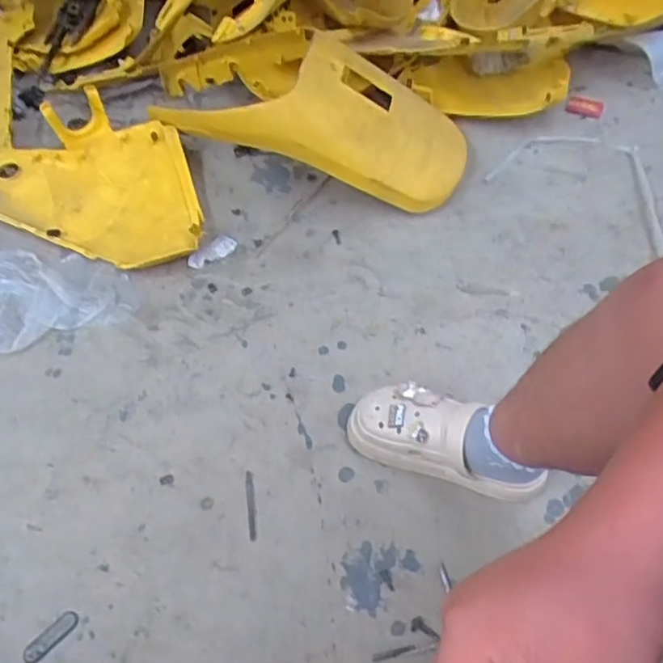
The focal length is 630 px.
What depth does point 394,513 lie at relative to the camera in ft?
2.731

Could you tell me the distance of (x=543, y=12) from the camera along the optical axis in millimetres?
1387

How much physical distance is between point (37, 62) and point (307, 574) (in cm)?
121.4

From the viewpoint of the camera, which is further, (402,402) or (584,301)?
(584,301)

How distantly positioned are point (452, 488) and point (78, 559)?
50.0cm

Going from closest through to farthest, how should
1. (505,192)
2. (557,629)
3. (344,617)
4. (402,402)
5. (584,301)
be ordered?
(557,629), (344,617), (402,402), (584,301), (505,192)

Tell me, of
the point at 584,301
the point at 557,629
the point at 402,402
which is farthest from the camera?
the point at 584,301

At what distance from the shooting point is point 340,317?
997 millimetres

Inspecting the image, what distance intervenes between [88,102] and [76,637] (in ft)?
3.244

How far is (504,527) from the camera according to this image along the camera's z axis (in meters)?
0.811

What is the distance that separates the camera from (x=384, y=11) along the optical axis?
55.12 inches

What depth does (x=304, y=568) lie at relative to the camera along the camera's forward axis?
789 millimetres

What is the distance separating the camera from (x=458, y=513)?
0.824 m

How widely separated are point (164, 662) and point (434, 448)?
416 mm

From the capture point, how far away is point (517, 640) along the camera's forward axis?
236 mm

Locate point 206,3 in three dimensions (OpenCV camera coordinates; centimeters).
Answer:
(-29.3, -76.8, 146.5)

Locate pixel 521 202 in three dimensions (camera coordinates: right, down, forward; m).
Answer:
(0.351, -0.239, 1.159)

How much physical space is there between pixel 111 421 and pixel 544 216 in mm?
811

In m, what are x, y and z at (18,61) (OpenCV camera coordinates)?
(-0.690, -0.596, 1.377)

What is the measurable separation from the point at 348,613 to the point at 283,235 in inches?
24.73

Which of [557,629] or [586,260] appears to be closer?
[557,629]

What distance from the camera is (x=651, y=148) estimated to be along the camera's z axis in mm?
1252

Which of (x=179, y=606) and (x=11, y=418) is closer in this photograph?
(x=179, y=606)
